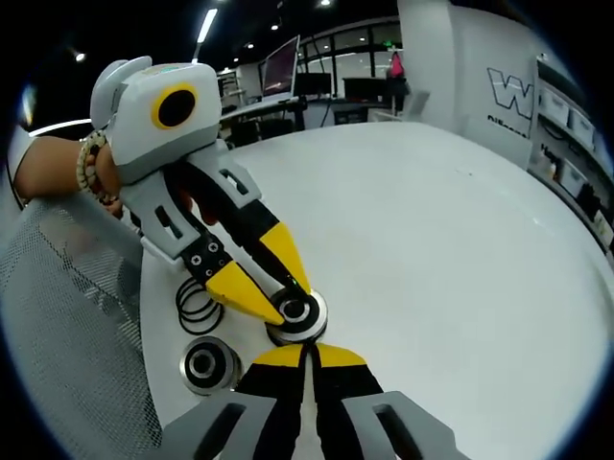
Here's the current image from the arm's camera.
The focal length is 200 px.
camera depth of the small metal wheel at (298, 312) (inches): 5
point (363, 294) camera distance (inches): 6
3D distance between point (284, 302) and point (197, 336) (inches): 3
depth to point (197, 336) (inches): 5
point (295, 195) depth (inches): 11
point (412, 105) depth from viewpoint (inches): 57
